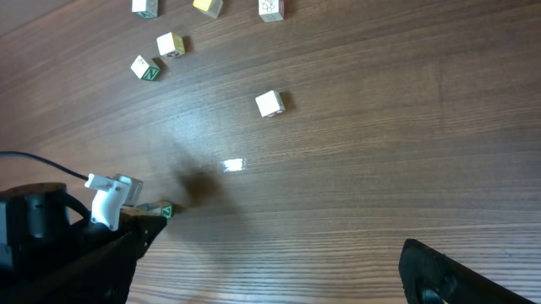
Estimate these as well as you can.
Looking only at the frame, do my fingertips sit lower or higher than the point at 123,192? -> Lower.
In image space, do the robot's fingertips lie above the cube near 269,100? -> No.
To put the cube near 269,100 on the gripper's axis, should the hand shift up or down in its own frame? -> Down.
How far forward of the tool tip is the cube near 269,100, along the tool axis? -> 32.6 centimeters.
